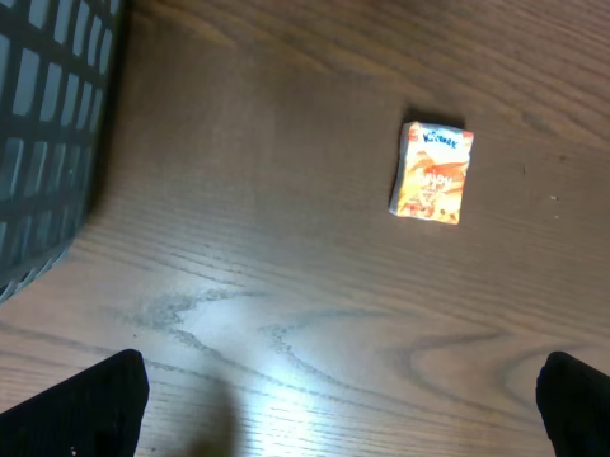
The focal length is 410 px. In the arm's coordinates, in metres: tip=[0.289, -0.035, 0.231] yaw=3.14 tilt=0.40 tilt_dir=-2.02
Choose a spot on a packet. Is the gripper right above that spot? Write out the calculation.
Packet: pixel (436, 145)
Spot straight below the gripper: (284, 241)
Error right in the picture ≈ 0.112 m
Error up in the picture ≈ 0.075 m
Picture right, in the arm's axes = (cos(yaw), sin(yaw)) = (cos(3.14), sin(3.14)) = (-1.000, 0.002)
Picture up, in the arm's axes = (-sin(yaw), cos(yaw)) = (-0.002, -1.000)
Move = error right × picture right + error up × picture up = 0.112 × (-1.000, 0.002) + 0.075 × (-0.002, -1.000) = (-0.112, -0.075) m
Goal = tip + move = (0.289, -0.035) + (-0.112, -0.075) = (0.177, -0.110) m
Length of the move = √((-0.112)² + (-0.075)²) = 0.135 m
Lined up (within 0.02 m)? 0.135 ≥ 0.02, so no
